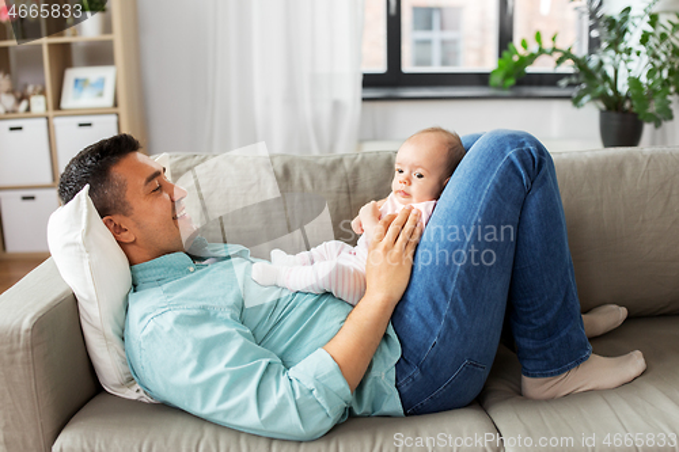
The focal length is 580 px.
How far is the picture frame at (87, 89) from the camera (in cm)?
298.4
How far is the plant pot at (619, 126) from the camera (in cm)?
285.0
